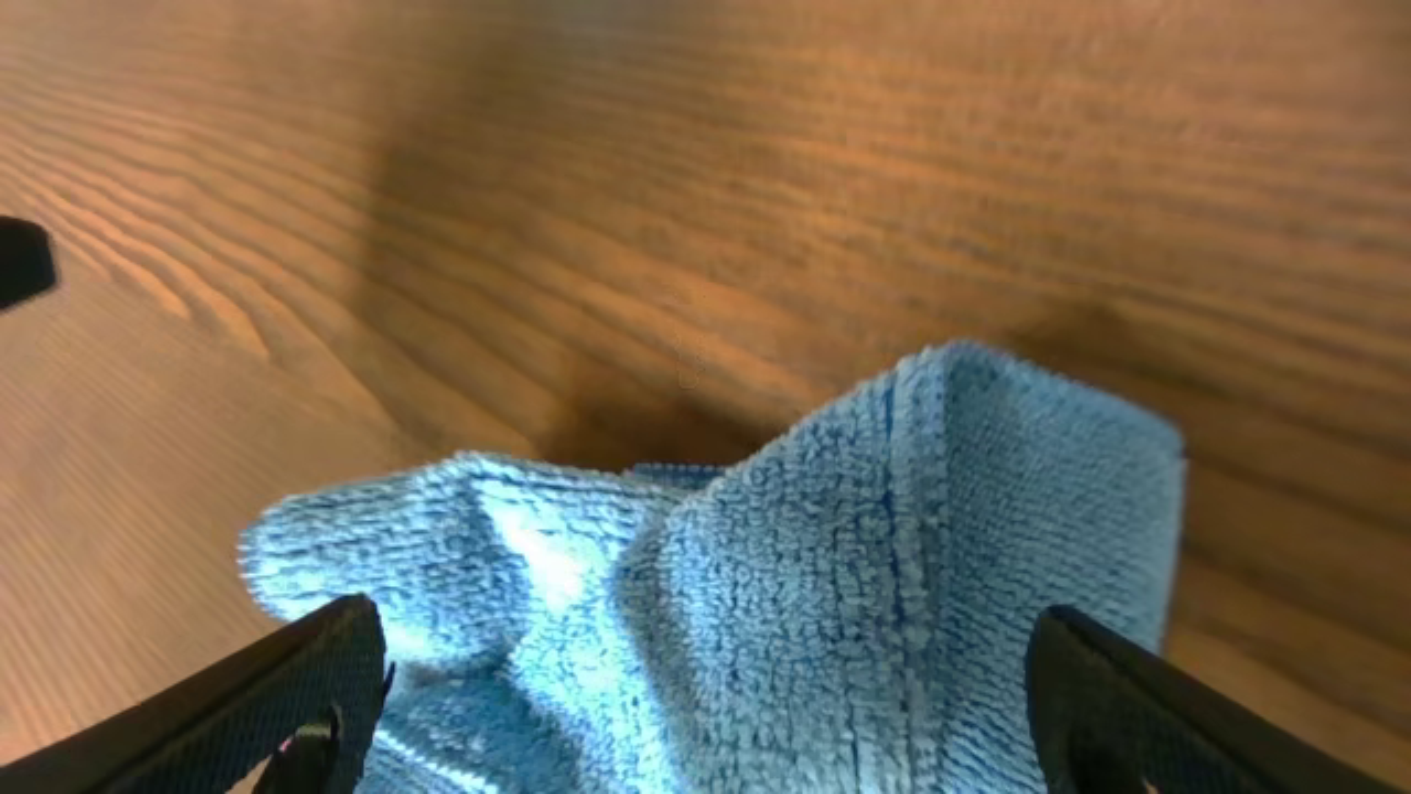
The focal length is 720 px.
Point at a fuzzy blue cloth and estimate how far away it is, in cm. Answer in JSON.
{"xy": [673, 627], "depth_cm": 11.9}
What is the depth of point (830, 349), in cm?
16.7
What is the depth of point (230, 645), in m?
0.24
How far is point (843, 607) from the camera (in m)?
0.11
